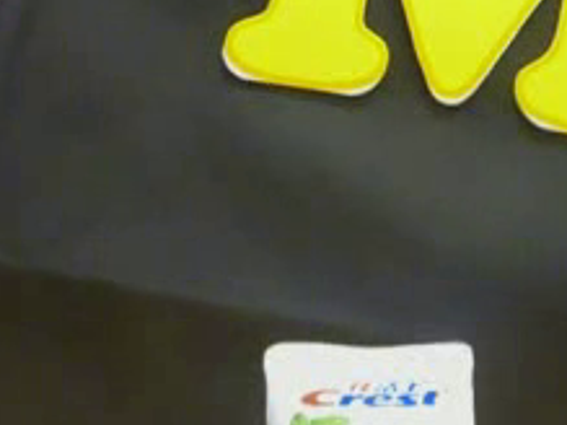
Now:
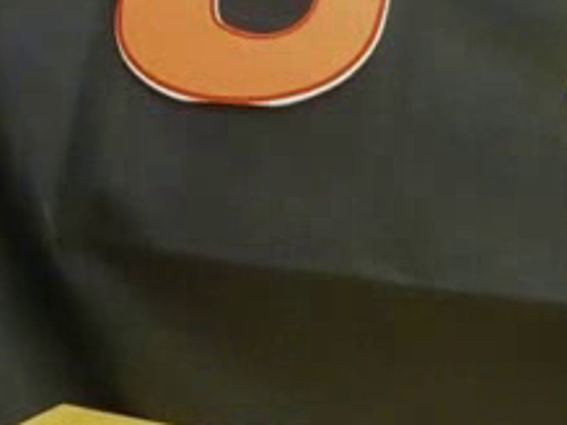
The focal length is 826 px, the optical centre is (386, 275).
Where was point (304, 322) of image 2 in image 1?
out of view
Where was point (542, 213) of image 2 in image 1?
[158, 184]
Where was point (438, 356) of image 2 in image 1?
[29, 347]
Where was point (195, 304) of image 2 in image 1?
out of view
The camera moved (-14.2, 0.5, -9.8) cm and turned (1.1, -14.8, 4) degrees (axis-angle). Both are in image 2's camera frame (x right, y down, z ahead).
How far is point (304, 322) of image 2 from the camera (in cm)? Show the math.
Same point in image 1: out of view, so can't triangulate
Depth ≈ 69.3 cm
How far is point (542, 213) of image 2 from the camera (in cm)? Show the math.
Same point in image 1: (158, 184)
Lens distortion: too large to triangulate
Depth ≈ 66.4 cm
